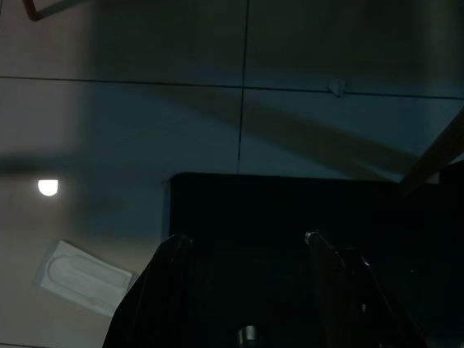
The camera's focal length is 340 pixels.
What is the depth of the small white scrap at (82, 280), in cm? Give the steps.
True size: about 10.0 cm
Endpoints: (73, 301), (94, 256)
Size in pixels = sqrt((94 - 73)^2 + (301 - 256)^2) = 50 px
Distance = focal length * true size / size in pixels = 340 * 10.0 / 50 = 68.0 cm
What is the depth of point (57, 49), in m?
0.787
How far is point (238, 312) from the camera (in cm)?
68.4
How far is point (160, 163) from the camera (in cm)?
72.5
